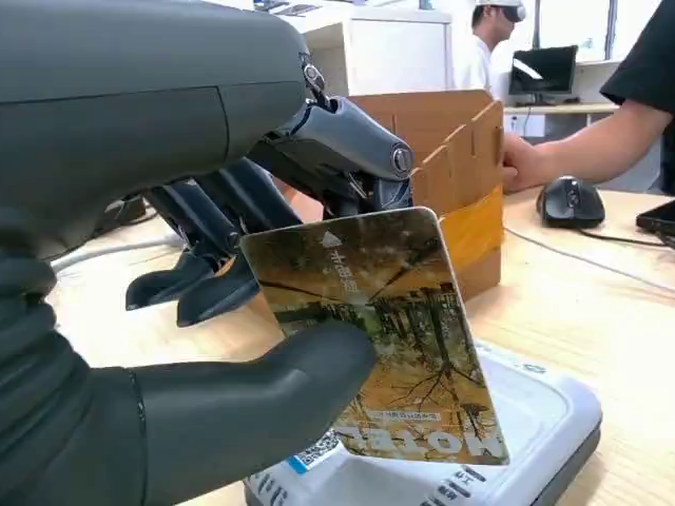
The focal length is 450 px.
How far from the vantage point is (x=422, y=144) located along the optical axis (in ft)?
1.26

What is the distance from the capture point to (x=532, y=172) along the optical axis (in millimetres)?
622

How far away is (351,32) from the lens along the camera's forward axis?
62.0 centimetres

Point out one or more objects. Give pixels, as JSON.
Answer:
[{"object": "card", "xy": [381, 327]}, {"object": "sensor", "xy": [508, 454]}]

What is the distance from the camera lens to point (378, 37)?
2.116ft

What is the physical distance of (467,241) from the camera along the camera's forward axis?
32.2cm

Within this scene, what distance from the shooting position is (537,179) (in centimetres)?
63.0
